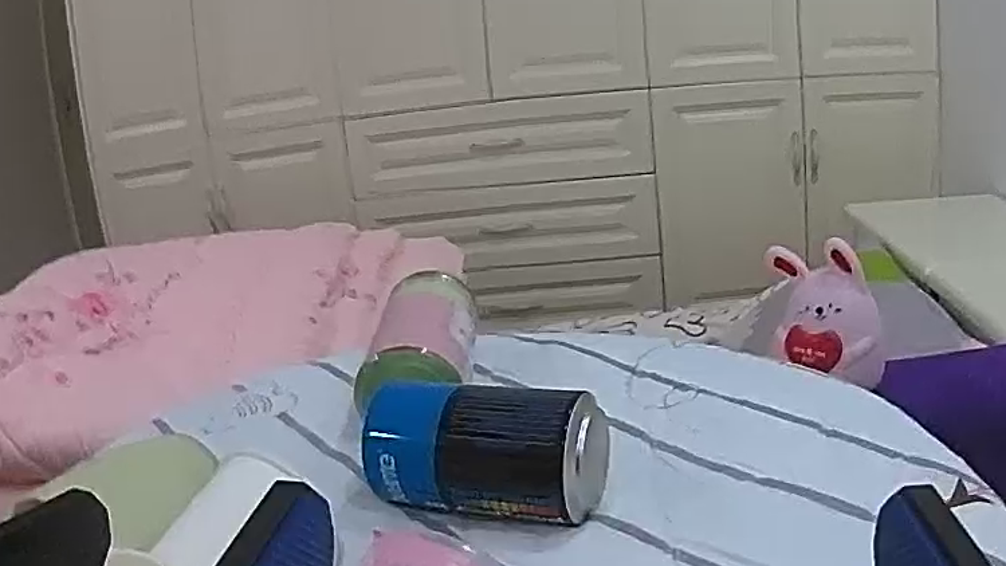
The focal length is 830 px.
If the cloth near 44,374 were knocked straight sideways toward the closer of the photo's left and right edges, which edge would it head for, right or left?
left

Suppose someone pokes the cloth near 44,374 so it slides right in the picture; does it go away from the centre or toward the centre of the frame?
toward the centre

